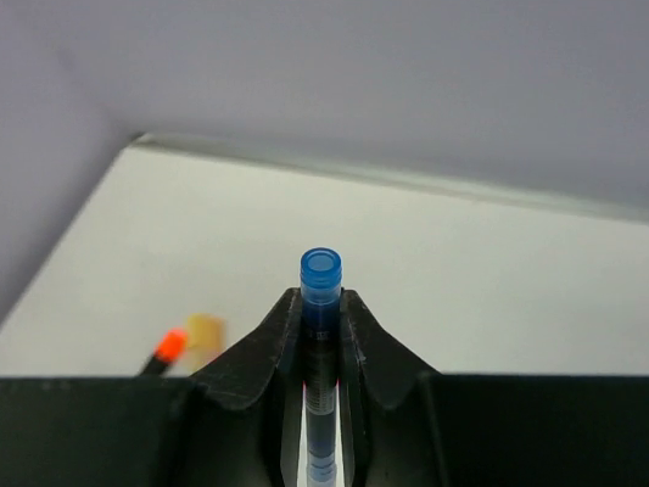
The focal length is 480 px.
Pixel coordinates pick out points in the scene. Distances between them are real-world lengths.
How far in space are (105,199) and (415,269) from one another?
52.6 cm

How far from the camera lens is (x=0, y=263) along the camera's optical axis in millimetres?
714

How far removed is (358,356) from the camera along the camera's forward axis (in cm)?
9.1

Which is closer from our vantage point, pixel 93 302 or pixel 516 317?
pixel 516 317

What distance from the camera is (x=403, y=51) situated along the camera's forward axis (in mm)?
451

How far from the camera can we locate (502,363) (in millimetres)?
461

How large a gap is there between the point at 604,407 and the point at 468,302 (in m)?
0.490

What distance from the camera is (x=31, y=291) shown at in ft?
2.353

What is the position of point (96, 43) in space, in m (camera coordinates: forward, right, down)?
(0.638, -0.310, -0.272)

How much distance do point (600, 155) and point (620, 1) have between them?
0.175 meters

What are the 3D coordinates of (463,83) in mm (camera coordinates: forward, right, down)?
(459, 134, -154)

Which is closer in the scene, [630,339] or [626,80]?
[626,80]

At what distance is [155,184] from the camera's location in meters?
0.753

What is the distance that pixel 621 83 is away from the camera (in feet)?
1.286

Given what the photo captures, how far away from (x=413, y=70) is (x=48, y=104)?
579 mm

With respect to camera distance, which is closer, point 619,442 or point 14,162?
point 619,442

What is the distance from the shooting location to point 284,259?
0.601m

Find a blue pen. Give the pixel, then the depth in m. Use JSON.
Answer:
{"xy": [322, 274], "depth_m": 0.111}
